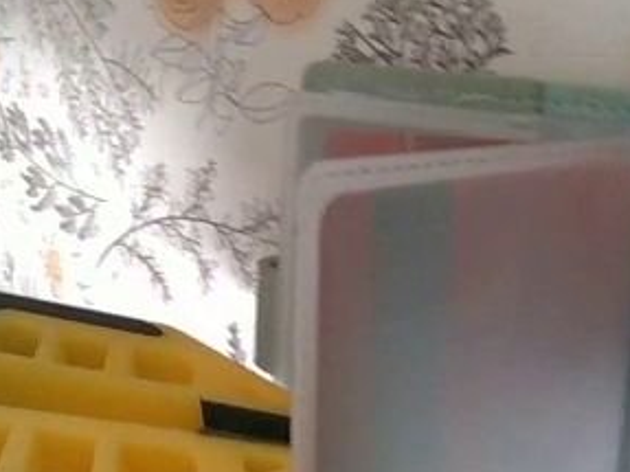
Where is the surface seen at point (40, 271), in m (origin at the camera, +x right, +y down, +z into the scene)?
(-0.104, 0.013, 0.320)

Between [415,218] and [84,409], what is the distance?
0.06 m

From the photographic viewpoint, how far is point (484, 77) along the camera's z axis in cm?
14.2

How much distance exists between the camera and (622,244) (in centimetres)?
10.9

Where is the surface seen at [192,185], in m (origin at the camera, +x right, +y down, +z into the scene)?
(-0.032, -0.013, 0.221)

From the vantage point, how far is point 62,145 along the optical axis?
287 mm

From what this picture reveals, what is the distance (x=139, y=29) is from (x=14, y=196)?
12.8 cm

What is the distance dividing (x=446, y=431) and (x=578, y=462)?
0.03 meters

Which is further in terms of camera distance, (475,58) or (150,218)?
(150,218)

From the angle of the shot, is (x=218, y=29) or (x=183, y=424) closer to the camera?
(x=183, y=424)

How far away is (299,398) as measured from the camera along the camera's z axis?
0.274ft

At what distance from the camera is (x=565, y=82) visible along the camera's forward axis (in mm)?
130

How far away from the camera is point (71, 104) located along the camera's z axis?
27.8 centimetres

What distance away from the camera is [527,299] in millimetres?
98

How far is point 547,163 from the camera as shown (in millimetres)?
96

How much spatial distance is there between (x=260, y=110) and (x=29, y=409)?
0.10 meters

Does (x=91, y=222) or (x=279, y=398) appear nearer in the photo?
(x=279, y=398)
